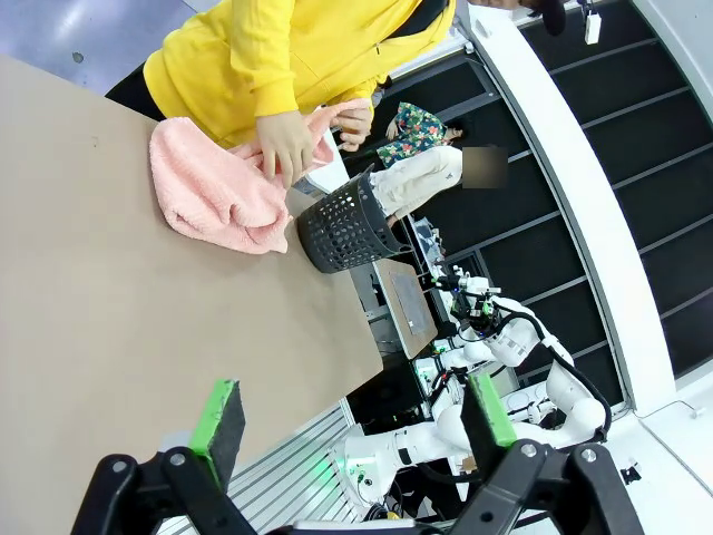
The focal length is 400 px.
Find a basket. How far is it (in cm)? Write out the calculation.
Position in the image: (345, 233)
Edges: (329, 194), (365, 263)
Size in pixels = sqrt((365 - 329)^2 + (263 - 194)^2) = 78 px
Physical size ≈ 20.5 cm
Depth = focal length * physical size / size in pixels = 400 * 20.5 / 78 = 105.1 cm
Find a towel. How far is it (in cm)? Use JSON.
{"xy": [216, 195], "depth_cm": 64.1}
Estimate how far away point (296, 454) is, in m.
0.889
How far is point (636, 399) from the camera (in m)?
3.843
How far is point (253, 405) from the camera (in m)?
0.611
